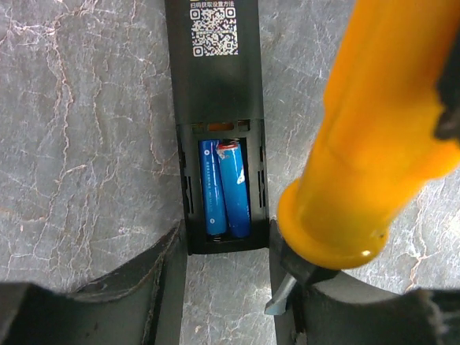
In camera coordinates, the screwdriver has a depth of 4.2 cm.
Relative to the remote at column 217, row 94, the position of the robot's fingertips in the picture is lower.
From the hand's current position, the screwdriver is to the right.
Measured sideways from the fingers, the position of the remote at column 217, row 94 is 0.4 cm left.
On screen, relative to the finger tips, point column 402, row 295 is lower.
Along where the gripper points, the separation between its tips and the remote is 3.3 cm.
